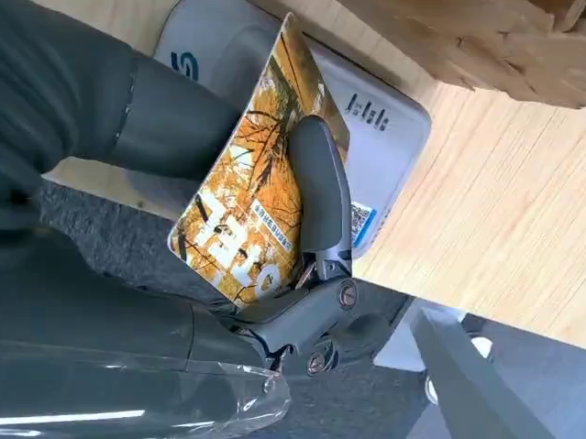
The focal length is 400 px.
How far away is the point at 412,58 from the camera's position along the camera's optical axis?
19.9 cm

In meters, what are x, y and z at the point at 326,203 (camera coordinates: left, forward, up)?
(-0.011, 0.130, 0.005)

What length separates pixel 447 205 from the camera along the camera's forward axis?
9.96 inches

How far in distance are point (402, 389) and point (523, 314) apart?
1.402m

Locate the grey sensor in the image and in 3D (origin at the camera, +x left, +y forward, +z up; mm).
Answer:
(370, 137), at (-36, 182, 38)

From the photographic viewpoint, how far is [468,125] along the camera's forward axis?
0.762 feet

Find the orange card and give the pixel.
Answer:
(259,195)

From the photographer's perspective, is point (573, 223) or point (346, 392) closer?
point (573, 223)

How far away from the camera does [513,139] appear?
0.248 meters

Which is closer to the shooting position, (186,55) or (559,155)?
(186,55)

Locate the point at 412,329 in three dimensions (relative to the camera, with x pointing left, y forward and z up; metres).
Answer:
(-0.418, 1.362, -0.386)

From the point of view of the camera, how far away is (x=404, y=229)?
9.82 inches

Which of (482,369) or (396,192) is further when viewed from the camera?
(482,369)

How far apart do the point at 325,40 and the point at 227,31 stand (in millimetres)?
54

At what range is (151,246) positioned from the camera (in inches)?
39.66

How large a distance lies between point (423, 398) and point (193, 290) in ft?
3.734

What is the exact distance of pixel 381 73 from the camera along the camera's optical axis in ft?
0.663

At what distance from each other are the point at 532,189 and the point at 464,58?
6.48 inches

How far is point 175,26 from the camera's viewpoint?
153mm
